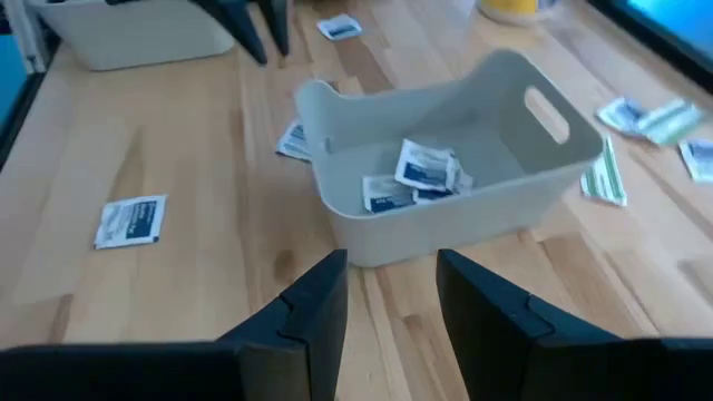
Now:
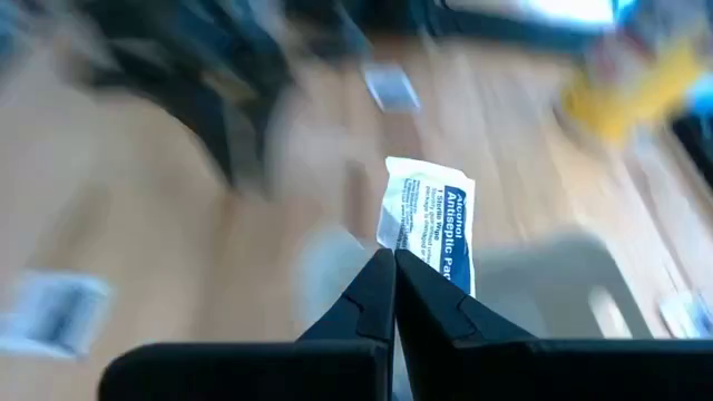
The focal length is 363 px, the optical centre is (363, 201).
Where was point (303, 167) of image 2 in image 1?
[285, 94]
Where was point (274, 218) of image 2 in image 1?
[273, 130]
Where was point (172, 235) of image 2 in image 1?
[198, 158]
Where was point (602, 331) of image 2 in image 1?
[534, 112]
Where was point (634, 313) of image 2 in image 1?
[546, 82]
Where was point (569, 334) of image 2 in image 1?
[519, 134]
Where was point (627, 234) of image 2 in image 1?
[559, 74]
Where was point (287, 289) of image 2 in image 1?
[296, 168]
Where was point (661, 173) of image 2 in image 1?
[579, 29]
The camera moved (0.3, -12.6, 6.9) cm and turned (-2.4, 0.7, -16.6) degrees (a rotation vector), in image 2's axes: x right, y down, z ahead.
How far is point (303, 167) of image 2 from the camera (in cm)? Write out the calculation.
Match in image 1: (285, 94)
Lens distortion: small
Without the rotation = (285, 94) rotated by (2.4, -0.7, 16.6) degrees = (316, 58)
Shift in y = 58 - 167 = -109 px
Pixels from centre = 58 - 201 = -143 px
Depth = (focal length * move down - pixels from centre * move ahead) / shift = (363 * (-12.6) - (-143) * 6.9) / (-109) = (-4573.8 - (-986.7)) / (-109) = -3587.1 / (-109) = 32.9 cm
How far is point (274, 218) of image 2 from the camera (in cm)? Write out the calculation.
Match in image 1: (273, 130)
Lens distortion: small
Without the rotation = (273, 130) rotated by (2.4, -0.7, 16.6) degrees = (294, 90)
Shift in y = 90 - 218 = -128 px
Pixels from centre = 90 - 201 = -111 px
Depth = (focal length * move down - pixels from centre * move ahead) / shift = (363 * (-12.6) - (-111) * 6.9) / (-128) = (-4573.8 - (-765.9)) / (-128) = -3807.9 / (-128) = 29.7 cm
